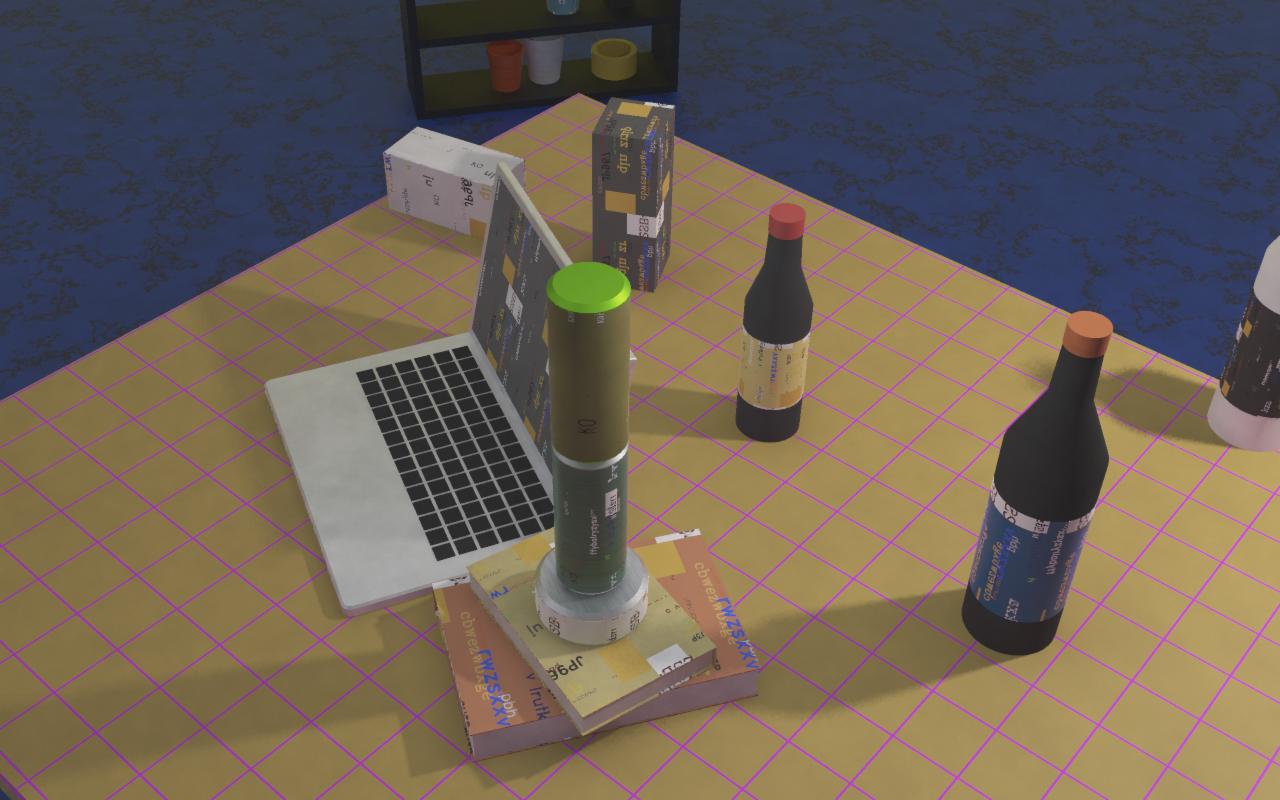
(1) teleop here, will the bottle located at x=1041, y=502 fit between the pads at 0.1 feet open?
[A] No
[B] Yes
Solution: A
(2) What distance separates the laptop located at x=434, y=430 from the camera?
[A] 19 feet
[B] 9 feet
[C] 2 feet
[D] 4 feet
Solution: D
(3) What's the range from the camera to the box located at x=445, y=179?
[A] 3 feet
[B] 5 feet
[C] 10 feet
Solution: B
